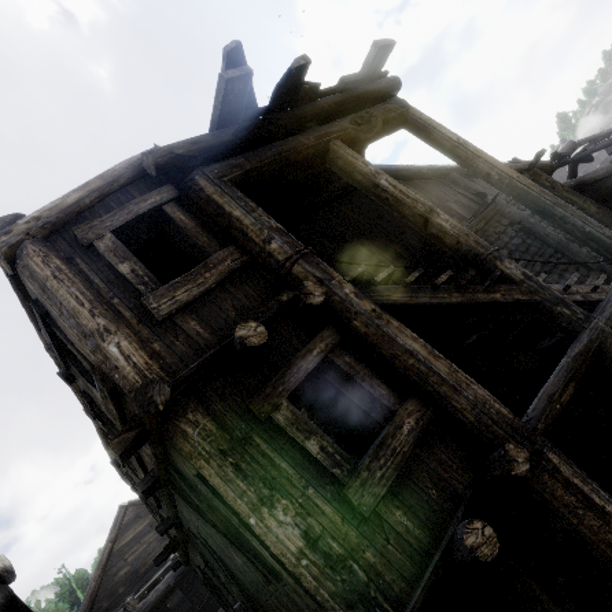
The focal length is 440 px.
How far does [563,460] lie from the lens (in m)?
4.16

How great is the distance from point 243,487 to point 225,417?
2.33 feet

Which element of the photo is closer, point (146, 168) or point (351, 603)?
point (351, 603)

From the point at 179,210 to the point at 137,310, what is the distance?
1.54 meters

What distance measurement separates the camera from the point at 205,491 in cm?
423

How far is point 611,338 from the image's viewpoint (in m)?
5.37

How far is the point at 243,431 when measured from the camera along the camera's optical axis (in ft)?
13.7

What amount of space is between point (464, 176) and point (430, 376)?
8362 millimetres

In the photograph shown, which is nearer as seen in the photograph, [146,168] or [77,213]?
[77,213]

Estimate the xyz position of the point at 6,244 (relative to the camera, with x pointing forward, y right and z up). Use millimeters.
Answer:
(5010, -3069, 619)

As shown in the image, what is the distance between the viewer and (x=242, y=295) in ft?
17.2

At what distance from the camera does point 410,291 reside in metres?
5.46

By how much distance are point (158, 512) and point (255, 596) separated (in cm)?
529

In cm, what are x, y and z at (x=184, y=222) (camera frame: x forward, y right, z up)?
(566, -146, 101)

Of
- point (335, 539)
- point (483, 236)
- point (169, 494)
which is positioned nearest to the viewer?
point (335, 539)

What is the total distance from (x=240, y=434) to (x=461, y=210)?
8.41 m

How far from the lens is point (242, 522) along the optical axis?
393cm

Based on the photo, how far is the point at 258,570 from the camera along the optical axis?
4.75 m

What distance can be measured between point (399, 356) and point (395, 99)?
18.7 ft

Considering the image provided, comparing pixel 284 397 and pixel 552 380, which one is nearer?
pixel 284 397

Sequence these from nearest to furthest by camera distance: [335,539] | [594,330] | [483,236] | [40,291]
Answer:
[335,539], [40,291], [594,330], [483,236]

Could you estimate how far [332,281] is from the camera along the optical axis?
5.21m

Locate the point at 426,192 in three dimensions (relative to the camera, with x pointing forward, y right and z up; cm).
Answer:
(1058, 296, 276)
